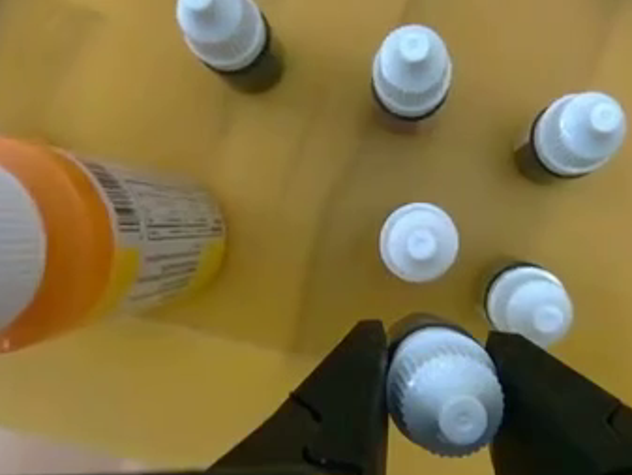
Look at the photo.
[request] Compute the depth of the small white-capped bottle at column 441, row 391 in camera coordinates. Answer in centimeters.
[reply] About 8.2 centimeters
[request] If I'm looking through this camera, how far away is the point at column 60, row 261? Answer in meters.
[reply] About 0.096 meters
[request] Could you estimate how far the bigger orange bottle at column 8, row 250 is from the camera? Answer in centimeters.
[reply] About 8.7 centimeters
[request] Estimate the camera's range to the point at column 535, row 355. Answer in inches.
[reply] About 3.5 inches
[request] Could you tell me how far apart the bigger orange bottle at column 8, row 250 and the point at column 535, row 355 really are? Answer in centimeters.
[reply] About 7.6 centimeters
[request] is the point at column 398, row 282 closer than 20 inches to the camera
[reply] Yes
